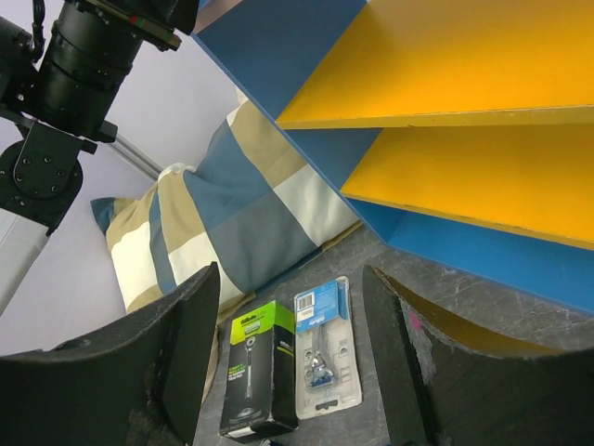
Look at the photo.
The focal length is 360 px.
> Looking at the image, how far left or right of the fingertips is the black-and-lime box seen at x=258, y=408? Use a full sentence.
The side-to-side move that centers the gripper on the black-and-lime box is 0.047 metres to the left.
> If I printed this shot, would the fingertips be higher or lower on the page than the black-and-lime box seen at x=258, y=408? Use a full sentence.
In the shot, the fingertips appear higher than the black-and-lime box seen at x=258, y=408.
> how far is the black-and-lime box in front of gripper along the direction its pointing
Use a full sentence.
Looking down the gripper's axis, the fingertips are behind the black-and-lime box by 0.044 metres.
